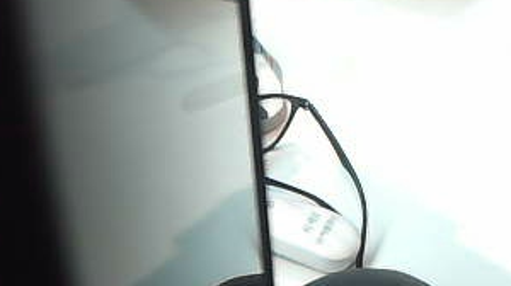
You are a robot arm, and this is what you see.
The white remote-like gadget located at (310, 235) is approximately 5.6 centimeters in width.
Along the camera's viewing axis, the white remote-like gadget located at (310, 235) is 45.0 centimeters out.
